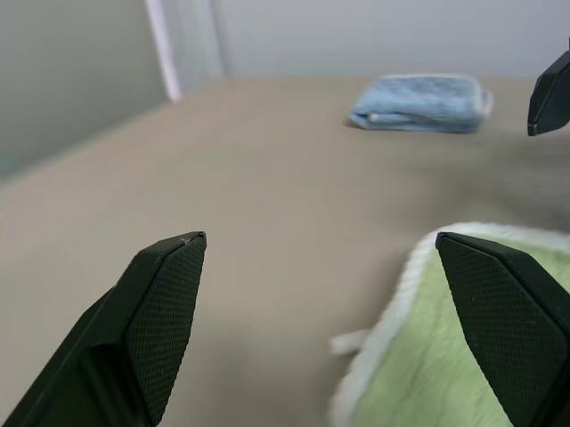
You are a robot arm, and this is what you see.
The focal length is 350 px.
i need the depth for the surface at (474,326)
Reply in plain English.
Maybe 8.4 cm.
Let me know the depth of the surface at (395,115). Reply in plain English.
Around 45.4 cm.
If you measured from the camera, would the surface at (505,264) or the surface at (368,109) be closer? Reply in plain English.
The surface at (505,264), it seems.
